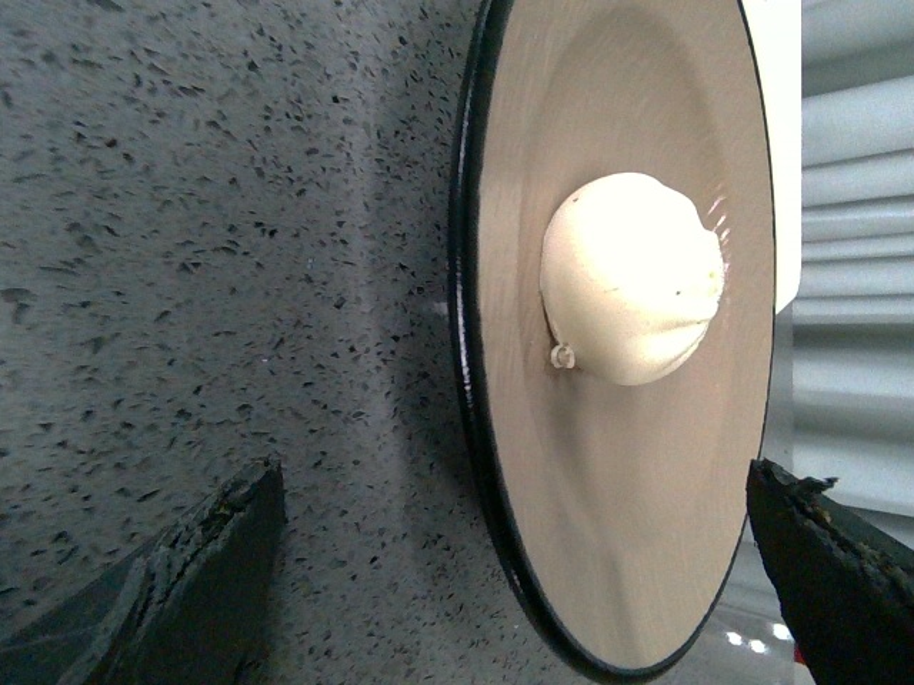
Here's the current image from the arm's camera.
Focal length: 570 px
Before approaching the off-white bun, how far must I move horizontally and vertically to be lined up? Round it.
right by 3cm / up by 2cm
In your own frame, how far and which ways do you need to move to touch the beige plate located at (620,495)? Round it.
right by 4cm / down by 6cm / forward by 6cm
Tool tip moves 2cm along its heading. Still short of the off-white bun afterwards? Yes or no?
yes
